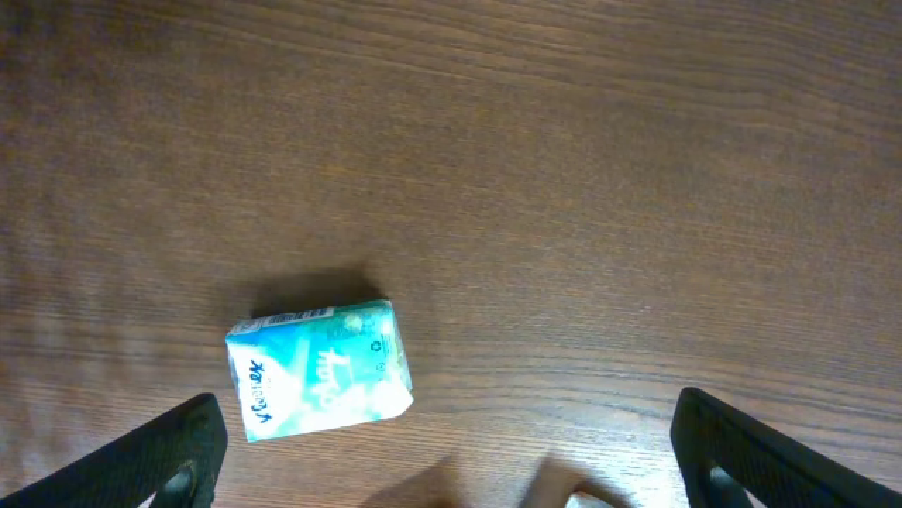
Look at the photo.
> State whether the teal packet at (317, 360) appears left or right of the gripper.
Left.
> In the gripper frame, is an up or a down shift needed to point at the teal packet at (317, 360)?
Down.
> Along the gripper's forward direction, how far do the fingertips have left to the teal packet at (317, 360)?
89 mm.
